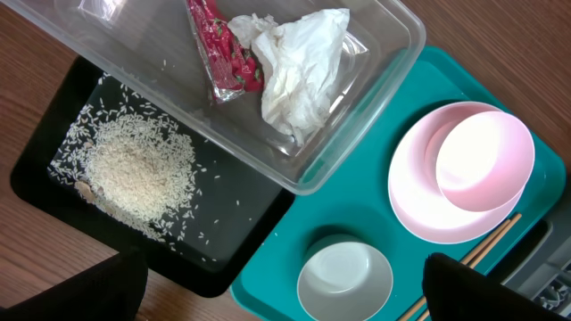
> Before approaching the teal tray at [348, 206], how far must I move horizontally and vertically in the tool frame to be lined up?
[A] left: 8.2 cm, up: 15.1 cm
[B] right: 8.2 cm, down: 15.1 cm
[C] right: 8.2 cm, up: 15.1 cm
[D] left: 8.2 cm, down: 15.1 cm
B
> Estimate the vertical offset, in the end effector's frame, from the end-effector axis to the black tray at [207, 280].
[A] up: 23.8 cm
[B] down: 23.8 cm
B
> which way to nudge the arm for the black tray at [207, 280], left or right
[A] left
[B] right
A
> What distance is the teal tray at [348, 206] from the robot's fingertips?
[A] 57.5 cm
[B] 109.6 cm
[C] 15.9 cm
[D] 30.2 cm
D
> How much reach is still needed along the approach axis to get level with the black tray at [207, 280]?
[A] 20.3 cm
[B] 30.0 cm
A
